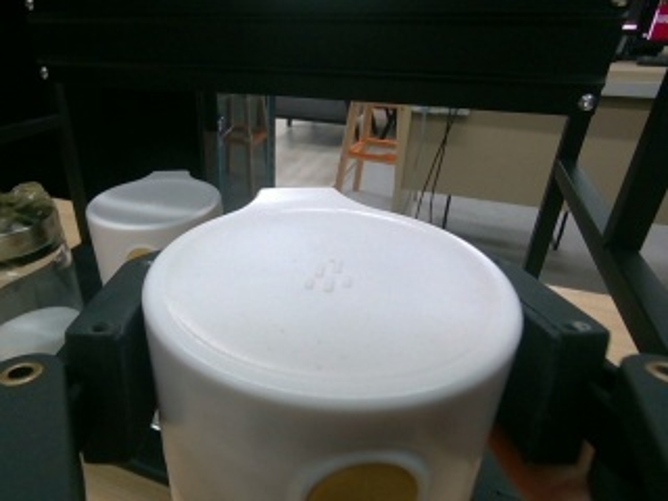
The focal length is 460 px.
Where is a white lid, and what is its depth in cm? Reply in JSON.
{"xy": [320, 299], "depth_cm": 6.0}
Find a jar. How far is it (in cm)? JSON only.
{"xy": [9, 251], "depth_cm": 23.3}
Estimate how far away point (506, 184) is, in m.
1.44
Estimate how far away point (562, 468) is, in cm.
6.7
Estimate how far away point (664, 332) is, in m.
0.12
